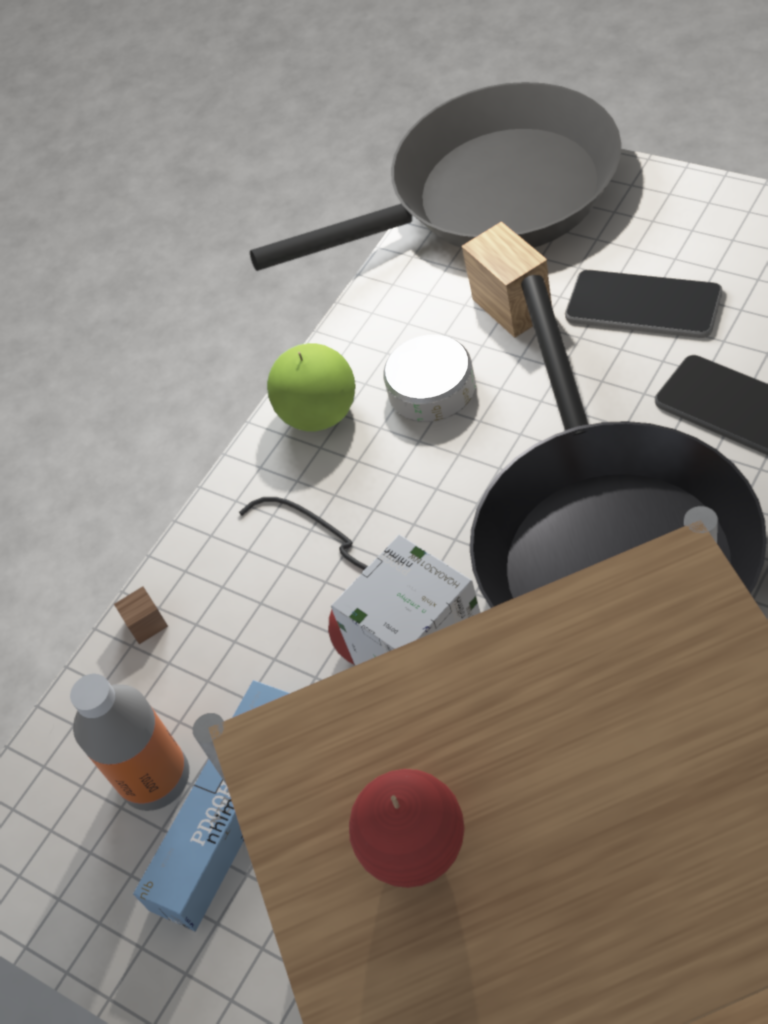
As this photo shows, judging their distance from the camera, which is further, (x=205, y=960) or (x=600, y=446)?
(x=600, y=446)

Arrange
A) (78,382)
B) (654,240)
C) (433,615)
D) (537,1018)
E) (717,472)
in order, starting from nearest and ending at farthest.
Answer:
(537,1018) < (433,615) < (717,472) < (654,240) < (78,382)

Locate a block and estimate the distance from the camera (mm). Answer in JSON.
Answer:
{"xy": [503, 276], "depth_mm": 1262}

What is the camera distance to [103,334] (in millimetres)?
2601

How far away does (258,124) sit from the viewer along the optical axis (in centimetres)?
289.1

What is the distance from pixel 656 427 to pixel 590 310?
0.191 metres

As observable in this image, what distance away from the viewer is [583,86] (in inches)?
108.70

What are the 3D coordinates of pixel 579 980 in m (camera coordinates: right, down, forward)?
(0.097, 0.232, 0.670)

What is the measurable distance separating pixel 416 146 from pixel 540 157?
0.134 m

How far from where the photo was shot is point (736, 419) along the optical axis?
3.923 ft

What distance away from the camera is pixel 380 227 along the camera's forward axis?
1.381 m

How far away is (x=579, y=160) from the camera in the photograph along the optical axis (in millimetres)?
1438

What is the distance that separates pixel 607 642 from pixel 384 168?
6.897 feet

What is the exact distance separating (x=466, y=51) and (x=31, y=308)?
107.7 centimetres

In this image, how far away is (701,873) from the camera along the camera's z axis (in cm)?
68.9

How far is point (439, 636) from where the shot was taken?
800 millimetres

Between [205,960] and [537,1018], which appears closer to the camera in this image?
[537,1018]

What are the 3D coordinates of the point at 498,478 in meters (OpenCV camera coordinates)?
(0.098, -0.029, 1.161)
